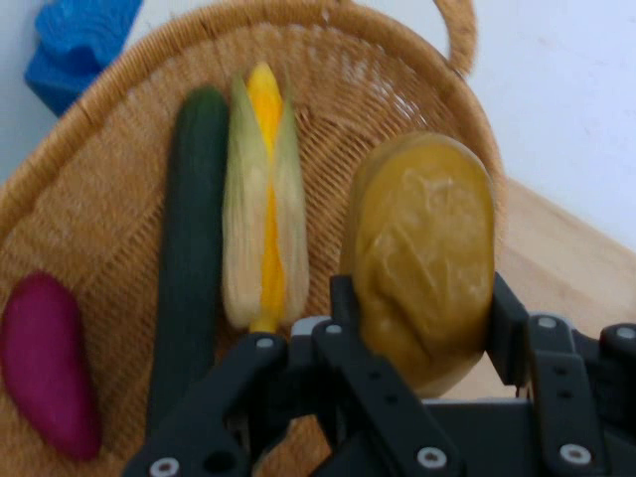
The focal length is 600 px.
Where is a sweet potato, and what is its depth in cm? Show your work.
Position in the image: (45, 363)
Edge pixels: (28, 276), (61, 453)
Apparent span = √((61 - 28)² + (453 - 276)²) = 180 px
Physical span ≈ 10.9 cm
Depth = focal length × physical span / apparent span = 600 × 10.9 / 180 = 36.3 cm
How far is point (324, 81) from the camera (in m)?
0.42
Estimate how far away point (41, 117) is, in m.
0.60
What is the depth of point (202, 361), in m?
0.35
